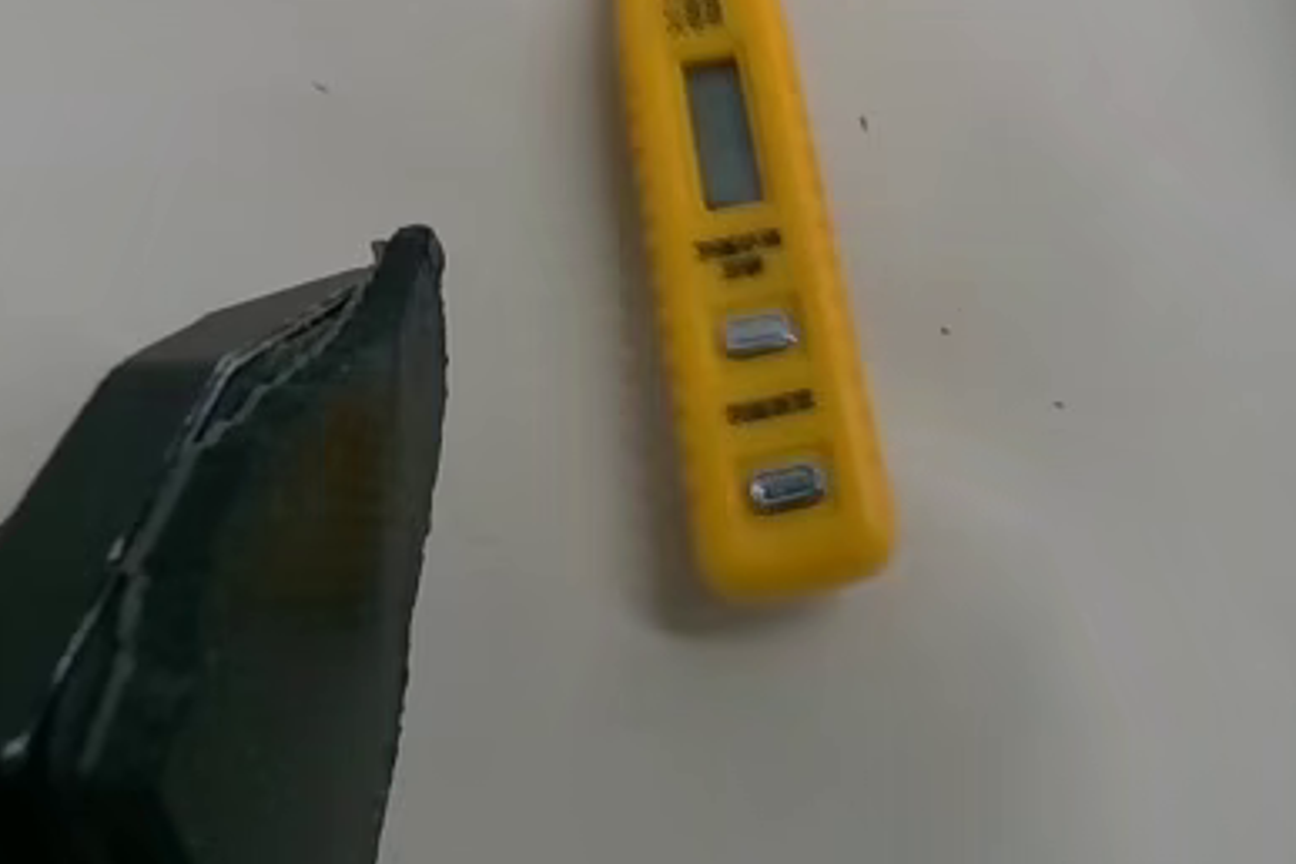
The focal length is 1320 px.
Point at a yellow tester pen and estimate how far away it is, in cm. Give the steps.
Pixel: (778, 447)
Edge pixels: (627, 110), (798, 81)
Span in the image = √((798 - 627)² + (110 - 81)²) = 173 px
Physical span ≈ 1.7 cm
Depth = focal length × physical span / span in the image = 1320 × 1.7 / 173 = 13.0 cm
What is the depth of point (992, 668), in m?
0.121
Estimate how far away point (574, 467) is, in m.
0.119
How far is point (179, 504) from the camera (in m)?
0.060
